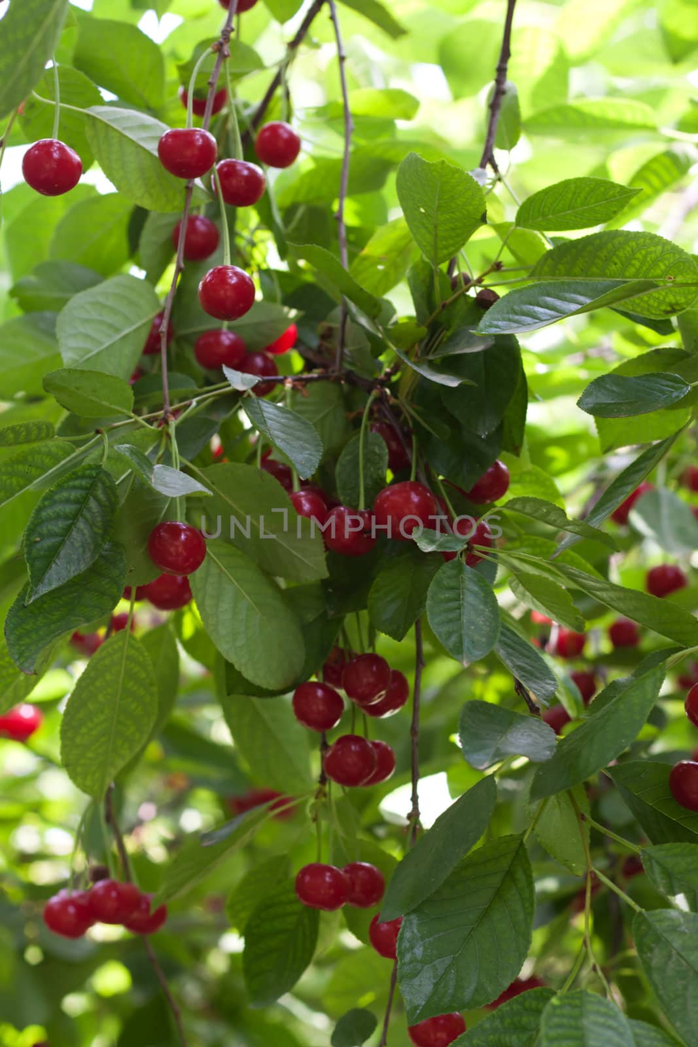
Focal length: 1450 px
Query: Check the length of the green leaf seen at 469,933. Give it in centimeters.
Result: Looks like 6.4 centimeters.
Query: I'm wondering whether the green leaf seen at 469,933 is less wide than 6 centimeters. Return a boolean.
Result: true
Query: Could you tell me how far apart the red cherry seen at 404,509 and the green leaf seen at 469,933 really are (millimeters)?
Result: Looks like 140 millimeters.
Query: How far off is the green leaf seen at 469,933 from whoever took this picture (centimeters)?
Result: That's 43.5 centimeters.
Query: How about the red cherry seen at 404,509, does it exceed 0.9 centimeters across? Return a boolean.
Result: true
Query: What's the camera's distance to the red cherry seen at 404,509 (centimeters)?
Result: Estimated at 49.0 centimeters.
